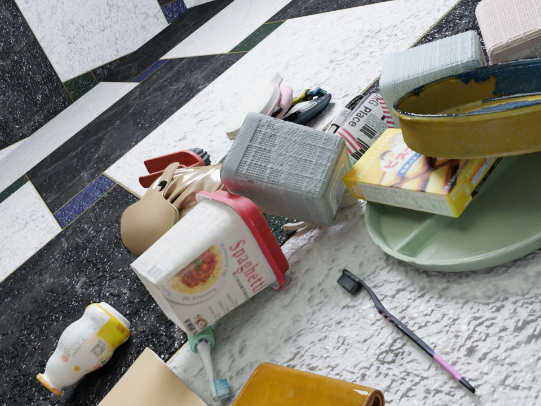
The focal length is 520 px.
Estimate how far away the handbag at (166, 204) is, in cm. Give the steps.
Edges: (122, 241), (220, 164)
True size across the view ~ 17.3 cm
Apparent size = sqrt((220 - 122)**2 + (241 - 164)**2) = 125 px
Depth = focal length * true size / apparent size = 520 * 17.3 / 125 = 72.0 cm
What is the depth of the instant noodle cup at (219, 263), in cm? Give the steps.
Edges: (154, 300), (265, 220)
True size across the view ~ 14.4 cm
Apparent size = sqrt((265 - 154)**2 + (300 - 220)**2) = 137 px
Depth = focal length * true size / apparent size = 520 * 14.4 / 137 = 54.7 cm
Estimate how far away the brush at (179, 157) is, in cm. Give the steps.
Edges: (138, 180), (208, 154)
True size across the view ~ 12.9 cm
Apparent size = sqrt((208 - 138)**2 + (180 - 154)**2) = 75 px
Depth = focal length * true size / apparent size = 520 * 12.9 / 75 = 89.4 cm
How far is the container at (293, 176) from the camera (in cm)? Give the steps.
Edges: (224, 157), (346, 190)
True size across the view ~ 13.9 cm
Apparent size = sqrt((346 - 224)**2 + (190 - 157)**2) = 126 px
Depth = focal length * true size / apparent size = 520 * 13.9 / 126 = 57.4 cm
